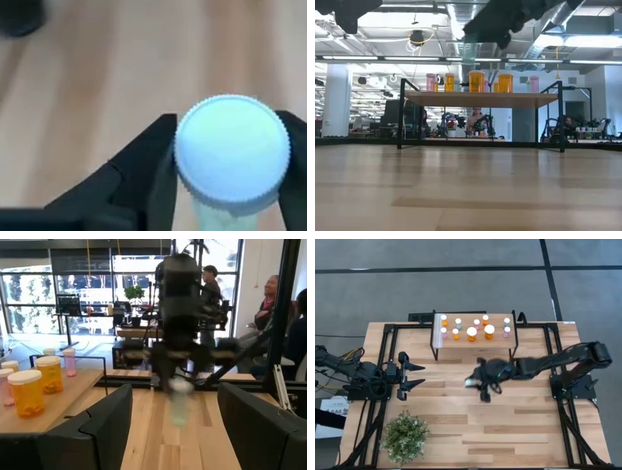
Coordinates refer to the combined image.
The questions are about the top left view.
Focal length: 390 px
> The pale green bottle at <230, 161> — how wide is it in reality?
~25 mm
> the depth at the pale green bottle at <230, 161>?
~87 mm
